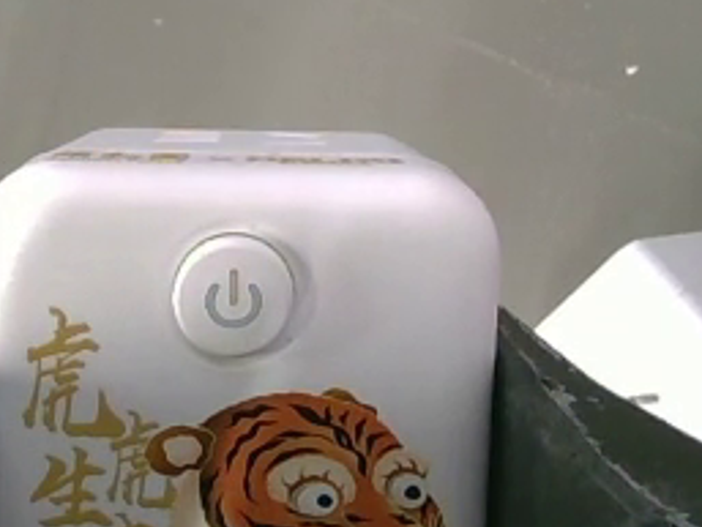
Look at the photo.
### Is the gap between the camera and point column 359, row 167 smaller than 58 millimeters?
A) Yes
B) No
B) No

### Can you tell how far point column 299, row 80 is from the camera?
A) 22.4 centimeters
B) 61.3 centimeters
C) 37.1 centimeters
C) 37.1 centimeters

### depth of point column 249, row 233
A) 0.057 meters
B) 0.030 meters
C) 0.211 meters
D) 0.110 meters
D) 0.110 meters

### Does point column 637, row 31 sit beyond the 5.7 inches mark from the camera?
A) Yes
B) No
A) Yes

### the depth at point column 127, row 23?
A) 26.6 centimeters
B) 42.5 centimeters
B) 42.5 centimeters

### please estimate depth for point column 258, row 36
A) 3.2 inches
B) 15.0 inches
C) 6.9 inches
B) 15.0 inches

